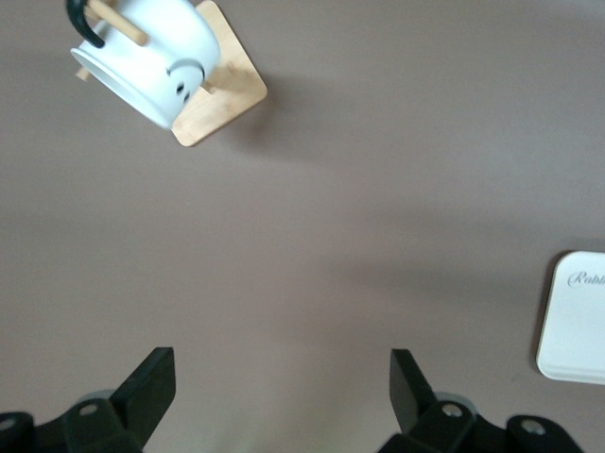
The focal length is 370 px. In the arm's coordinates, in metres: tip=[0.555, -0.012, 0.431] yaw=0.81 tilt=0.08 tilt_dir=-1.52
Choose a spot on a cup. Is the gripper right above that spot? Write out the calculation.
Cup: at (156, 53)
Where the gripper would land: (313, 230)
Offset right in the image: about -0.109 m
Offset up in the image: about 0.181 m
Image right, in the arm's axes = (cos(yaw), sin(yaw)) = (cos(0.81), sin(0.81)) = (0.689, 0.724)
Image up, in the arm's axes = (-sin(yaw), cos(yaw)) = (-0.724, 0.689)
Move = offset right * image right + offset up * image up = -0.109 * (0.689, 0.724) + 0.181 * (-0.724, 0.689) = (-0.206, 0.046) m
New position = tip + move = (0.555, -0.012) + (-0.206, 0.046) = (0.349, 0.034) m
Length of the move = sqrt((-0.206)^2 + 0.046^2) = 0.211 m
Lined up (within 0.02 m)? 0.211 >= 0.02, so no
